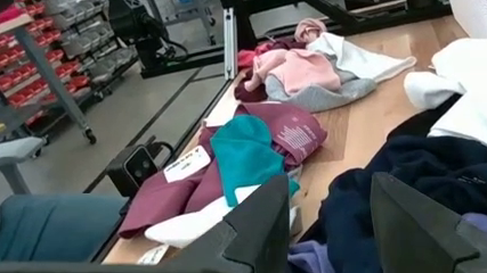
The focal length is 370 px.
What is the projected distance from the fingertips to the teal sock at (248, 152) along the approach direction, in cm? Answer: It's 24.2 centimetres.
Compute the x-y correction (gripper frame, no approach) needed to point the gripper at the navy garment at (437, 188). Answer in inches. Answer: Move the gripper 3.0 inches to the right and 2.2 inches down.
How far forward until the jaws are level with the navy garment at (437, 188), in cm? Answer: Approx. 9.7 centimetres.
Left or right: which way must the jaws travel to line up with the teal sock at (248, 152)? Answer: Confirmed: left.
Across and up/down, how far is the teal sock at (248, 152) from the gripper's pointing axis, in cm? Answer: The in-plane displacement from the gripper axis to the teal sock at (248, 152) amounts to 5.5 centimetres to the left and 9.8 centimetres down.
